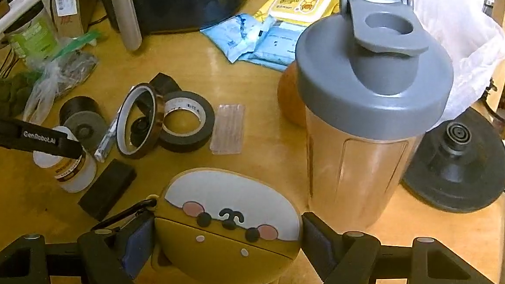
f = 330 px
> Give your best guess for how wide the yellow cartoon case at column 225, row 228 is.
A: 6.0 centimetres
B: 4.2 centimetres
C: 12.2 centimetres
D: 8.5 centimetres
A: 6.0 centimetres
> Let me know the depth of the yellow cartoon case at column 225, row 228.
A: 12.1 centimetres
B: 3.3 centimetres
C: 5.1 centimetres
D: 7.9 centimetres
A: 12.1 centimetres
